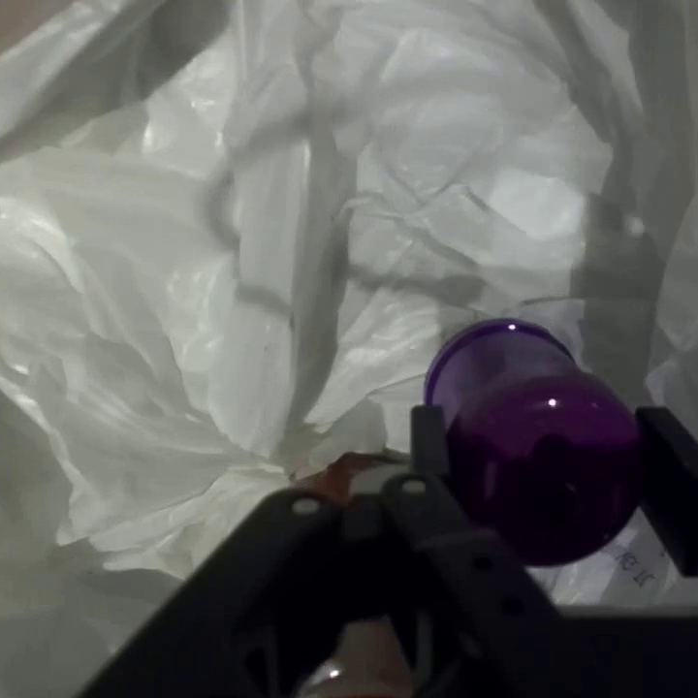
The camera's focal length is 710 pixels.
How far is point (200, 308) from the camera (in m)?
0.204
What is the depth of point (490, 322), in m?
0.189
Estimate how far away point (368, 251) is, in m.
0.195
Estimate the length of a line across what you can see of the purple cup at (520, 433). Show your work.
Actual size ≈ 6.4 cm
Edges: (439, 352), (619, 532)
Size in pixels = √((619 - 439)² + (532 - 352)²) = 255 px
